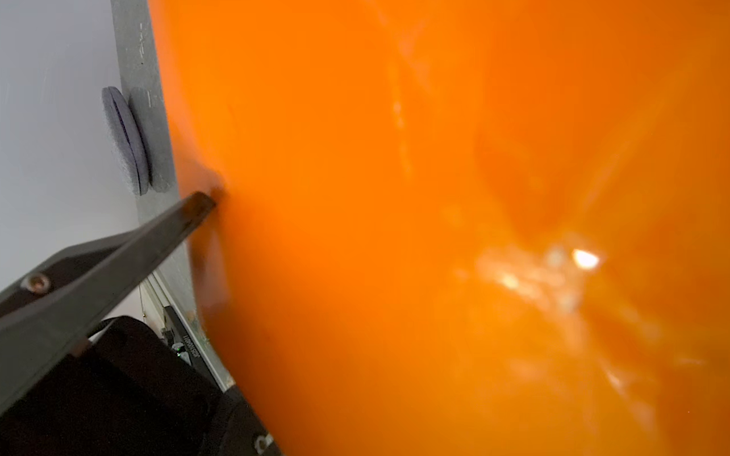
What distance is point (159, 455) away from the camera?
0.125 metres

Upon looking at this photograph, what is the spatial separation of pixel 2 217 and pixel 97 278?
0.633m

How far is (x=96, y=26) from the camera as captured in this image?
19.77 inches

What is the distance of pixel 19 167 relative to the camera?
50.4 cm

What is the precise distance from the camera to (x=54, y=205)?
54.4cm

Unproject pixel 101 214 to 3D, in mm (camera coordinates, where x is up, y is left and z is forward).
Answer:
(21, 430, 590)

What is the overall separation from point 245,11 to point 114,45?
2.004ft

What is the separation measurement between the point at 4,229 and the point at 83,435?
60.3 cm

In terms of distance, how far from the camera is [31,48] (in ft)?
1.550

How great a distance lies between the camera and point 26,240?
0.536 m

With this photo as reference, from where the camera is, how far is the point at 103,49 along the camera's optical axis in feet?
1.691

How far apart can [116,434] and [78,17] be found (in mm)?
586

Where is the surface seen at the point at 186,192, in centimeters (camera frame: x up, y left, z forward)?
(0.9, 4.9, 10.1)

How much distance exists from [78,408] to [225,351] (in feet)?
0.186

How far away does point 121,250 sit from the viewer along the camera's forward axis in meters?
0.081

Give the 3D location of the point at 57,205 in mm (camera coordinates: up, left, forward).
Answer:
(32, 470, 547)

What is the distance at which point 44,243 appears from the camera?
551 millimetres

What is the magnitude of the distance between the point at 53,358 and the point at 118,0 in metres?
0.541
